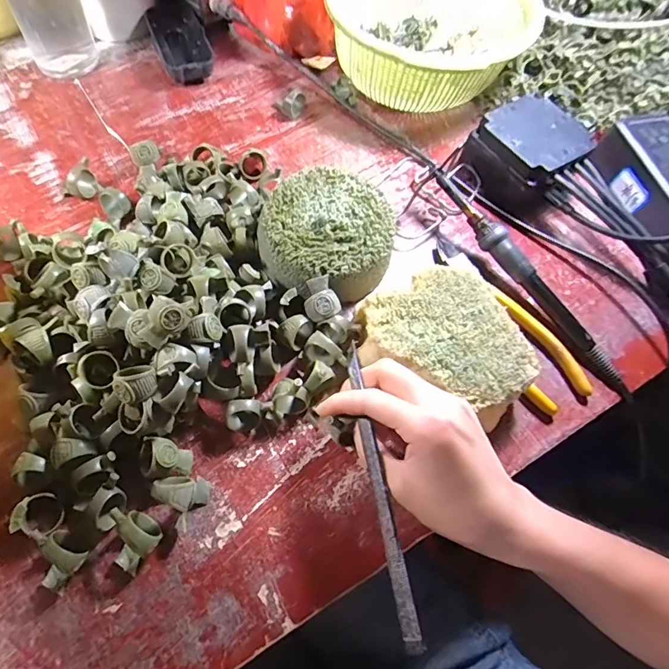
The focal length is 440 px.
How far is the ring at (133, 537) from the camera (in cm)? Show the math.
Edge pixels: (133, 510), (133, 576)
Actual size ≈ 3.9 cm
Apparent size = 576 - 510 = 66 px
Depth = focal length * actual size / apparent size = 440 * 3.9 / 66 = 26.0 cm
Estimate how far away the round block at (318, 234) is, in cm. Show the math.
Edge pixels: (256, 233), (396, 233)
Actual size ≈ 11.2 cm
Apparent size = 396 - 256 = 140 px
Depth = focal length * actual size / apparent size = 440 * 11.2 / 140 = 35.2 cm
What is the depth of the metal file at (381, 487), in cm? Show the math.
Edge pixels: (350, 347), (420, 654)
Actual size ≈ 17.9 cm
Apparent size = sqrt((420 - 350)^2 + (654 - 347)^2) = 315 px
Depth = focal length * actual size / apparent size = 440 * 17.9 / 315 = 25.0 cm
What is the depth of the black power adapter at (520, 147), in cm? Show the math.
Edge pixels: (570, 114), (489, 200)
Actual size ≈ 10.7 cm
Apparent size = sqrt((570 - 489)^2 + (200 - 114)^2) = 118 px
Depth = focal length * actual size / apparent size = 440 * 10.7 / 118 = 39.9 cm
